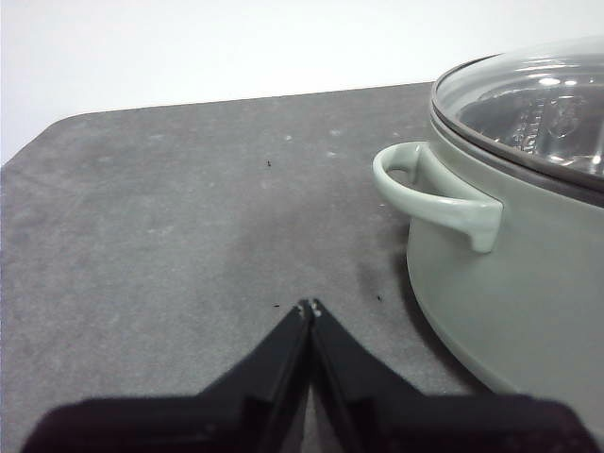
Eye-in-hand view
### How far does the camera sit from the steamer seen at (x=528, y=284)?
A) 17 cm
B) 36 cm
A) 17 cm

### i need the depth for the lid seen at (x=538, y=105)
A) 30 cm
B) 47 cm
A) 30 cm

### The spot at (x=295, y=21) and the spot at (x=252, y=416): which of them is farther from the lens?
A) the spot at (x=295, y=21)
B) the spot at (x=252, y=416)
A) the spot at (x=295, y=21)

### camera to the spot at (x=55, y=327) distance pls
A) 45 cm
B) 30 cm
B) 30 cm

